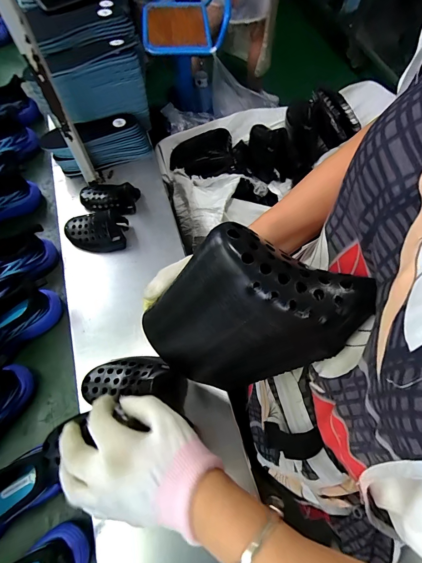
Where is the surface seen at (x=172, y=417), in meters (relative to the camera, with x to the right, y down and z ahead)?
(-0.034, 0.120, 0.274)

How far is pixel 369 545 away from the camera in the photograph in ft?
1.022

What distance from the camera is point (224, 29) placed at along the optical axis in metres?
1.142

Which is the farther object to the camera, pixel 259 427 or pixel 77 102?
pixel 77 102

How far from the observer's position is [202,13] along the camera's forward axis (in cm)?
135.1

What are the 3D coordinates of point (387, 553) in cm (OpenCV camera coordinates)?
(17.6, 27.0, 30.8)

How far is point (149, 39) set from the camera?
4.095 feet

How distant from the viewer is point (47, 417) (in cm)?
51.1

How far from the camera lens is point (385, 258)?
192mm

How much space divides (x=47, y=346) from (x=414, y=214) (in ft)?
1.946

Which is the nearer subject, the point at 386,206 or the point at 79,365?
the point at 386,206

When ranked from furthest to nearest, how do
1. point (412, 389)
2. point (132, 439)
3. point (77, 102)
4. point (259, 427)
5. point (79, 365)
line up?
point (77, 102) → point (79, 365) → point (259, 427) → point (132, 439) → point (412, 389)

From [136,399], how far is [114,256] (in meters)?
0.382

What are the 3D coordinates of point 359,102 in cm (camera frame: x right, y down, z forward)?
(43.6, -52.9, 91.2)

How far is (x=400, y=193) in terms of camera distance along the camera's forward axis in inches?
6.70

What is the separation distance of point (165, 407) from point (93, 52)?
698mm

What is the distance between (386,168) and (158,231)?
1.717 ft

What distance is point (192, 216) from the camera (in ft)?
2.664

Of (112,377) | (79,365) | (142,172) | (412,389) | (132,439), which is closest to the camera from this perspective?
(412,389)

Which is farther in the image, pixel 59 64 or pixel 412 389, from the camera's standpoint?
pixel 59 64

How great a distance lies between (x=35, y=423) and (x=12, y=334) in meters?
0.152

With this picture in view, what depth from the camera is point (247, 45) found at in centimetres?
181.0

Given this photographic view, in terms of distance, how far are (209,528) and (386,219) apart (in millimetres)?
239
